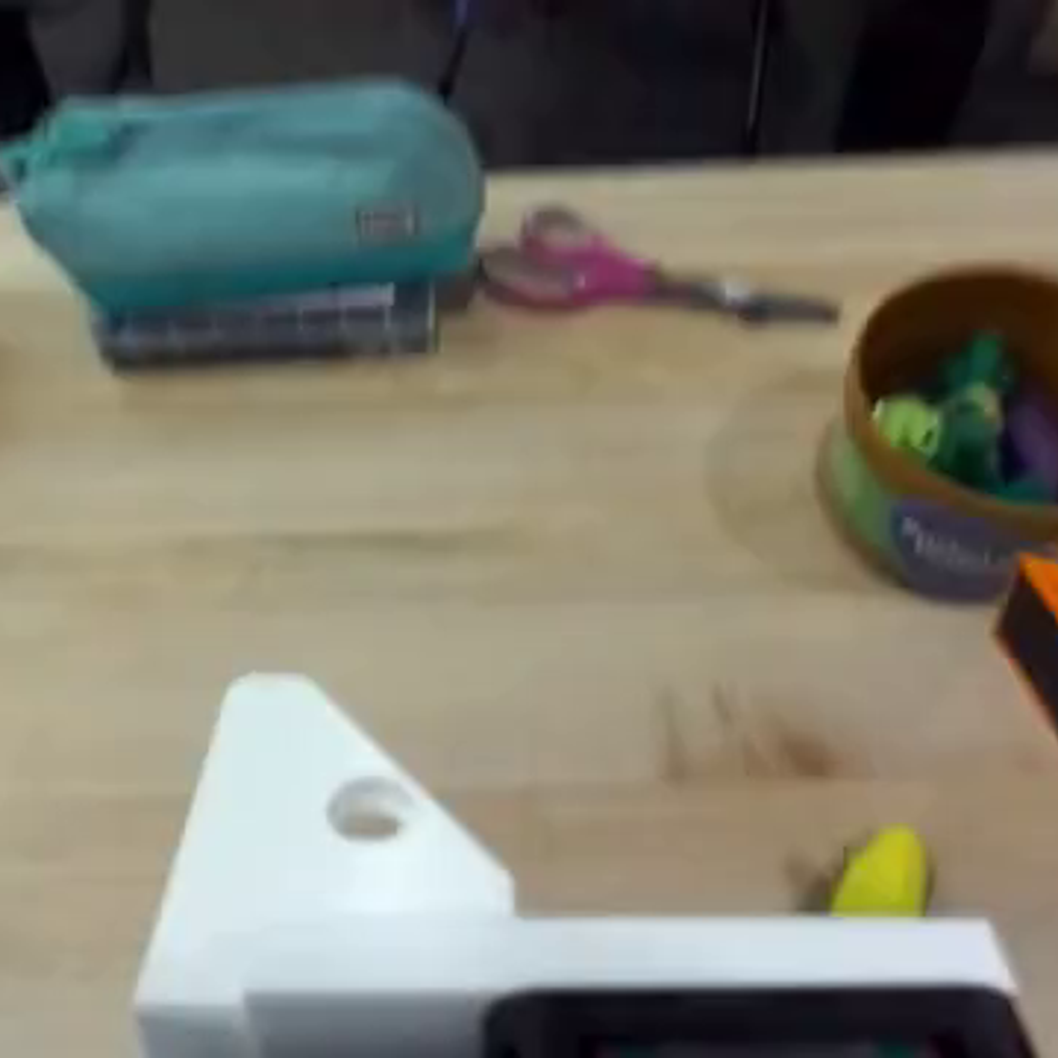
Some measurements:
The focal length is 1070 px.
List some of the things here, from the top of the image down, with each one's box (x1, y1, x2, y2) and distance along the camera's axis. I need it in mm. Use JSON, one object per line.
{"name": "teal pencil case", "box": [0, 82, 482, 314], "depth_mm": 538}
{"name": "pink scissors", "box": [479, 206, 838, 323], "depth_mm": 624}
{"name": "black plastic object", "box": [91, 282, 456, 370], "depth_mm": 584}
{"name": "green toy", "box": [932, 332, 1014, 494], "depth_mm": 492}
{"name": "green toy", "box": [873, 394, 943, 464], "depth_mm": 490}
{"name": "yellow toy", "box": [826, 826, 932, 917], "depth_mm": 416}

